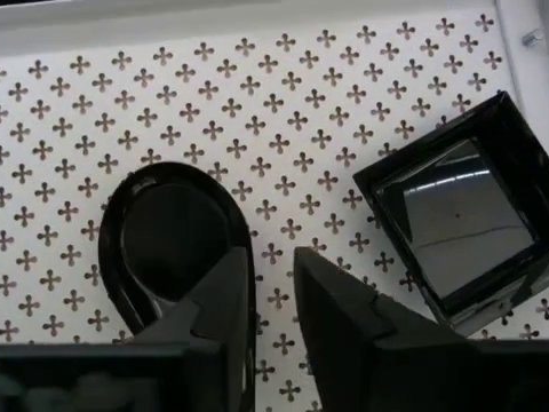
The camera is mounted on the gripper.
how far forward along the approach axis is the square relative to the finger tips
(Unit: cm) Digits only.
2.7
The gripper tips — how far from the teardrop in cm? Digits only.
4.3
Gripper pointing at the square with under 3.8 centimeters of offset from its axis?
No
